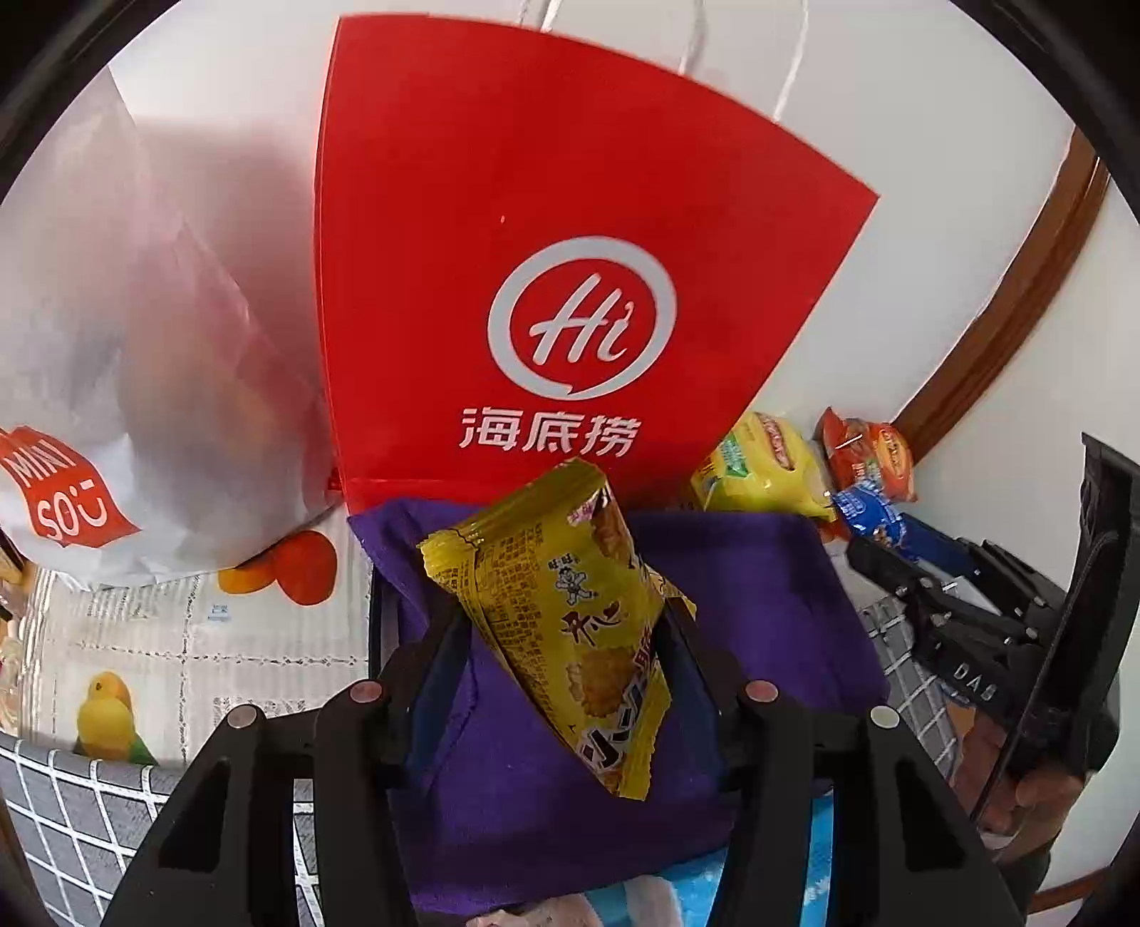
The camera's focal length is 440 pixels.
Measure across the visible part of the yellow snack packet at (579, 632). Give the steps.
Real size: about 4.3 cm
Edge pixels: (518, 682), (654, 573)
Size in the image = sqrt((654 - 518)^2 + (682 - 573)^2) = 174 px
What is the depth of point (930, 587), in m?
0.130
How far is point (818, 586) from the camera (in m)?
0.310
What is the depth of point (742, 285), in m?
0.171
